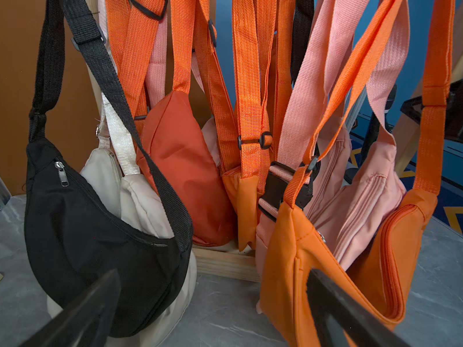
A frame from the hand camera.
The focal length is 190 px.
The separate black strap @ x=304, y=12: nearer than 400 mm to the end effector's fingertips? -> Yes.
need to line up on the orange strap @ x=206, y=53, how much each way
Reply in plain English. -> Move the gripper 12 mm to the left and 102 mm up.
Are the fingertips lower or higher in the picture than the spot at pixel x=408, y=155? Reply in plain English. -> In the picture, the fingertips appear lower than the spot at pixel x=408, y=155.
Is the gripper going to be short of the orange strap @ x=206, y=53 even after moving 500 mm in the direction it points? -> No.
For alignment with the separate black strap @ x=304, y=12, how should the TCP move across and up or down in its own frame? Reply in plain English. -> To center the separate black strap @ x=304, y=12 on the tool axis, the gripper moves 97 mm to the right and 136 mm up.
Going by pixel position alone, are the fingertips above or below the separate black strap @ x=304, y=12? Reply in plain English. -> In the photo, the fingertips are below the separate black strap @ x=304, y=12.
